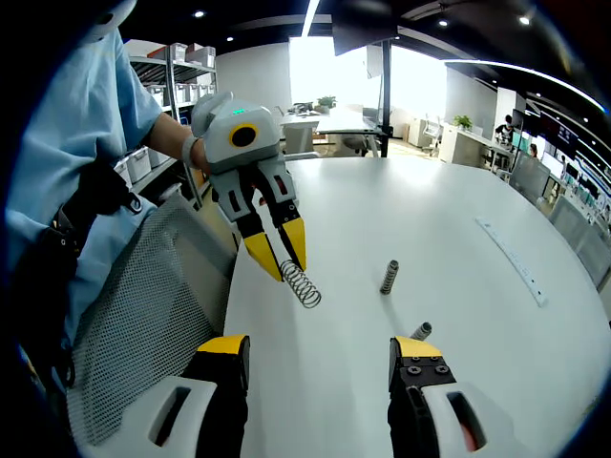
**How much extra depth does the spot at column 389, row 232 have over the spot at column 430, row 301 in centimetres? Roughly is fine.**
12

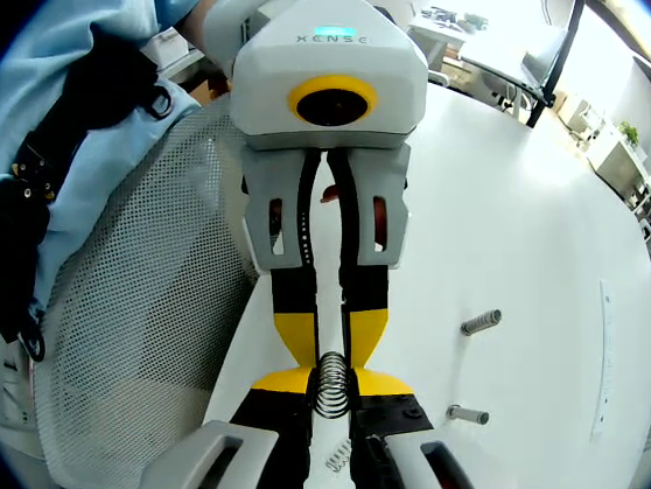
**How much extra depth does the spot at column 466, row 175 have over the spot at column 146, row 133 in centimetres? Roughly is fine.**
19

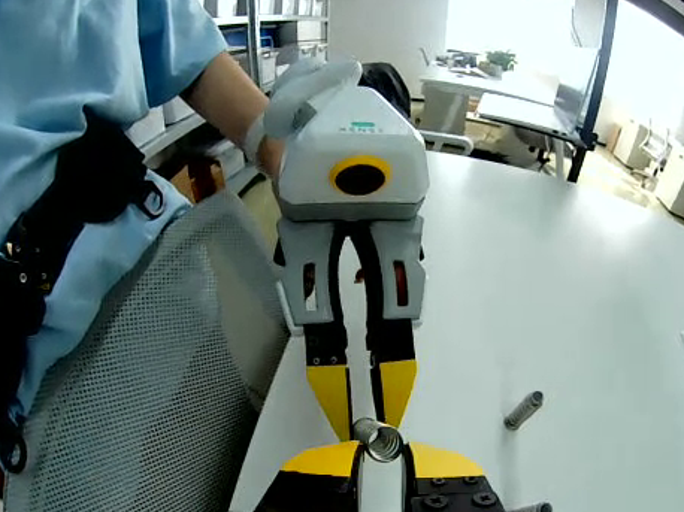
**How much extra depth does the spot at column 592, row 182 have over the spot at column 121, row 294 in centimetres? Roughly is fine.**
220

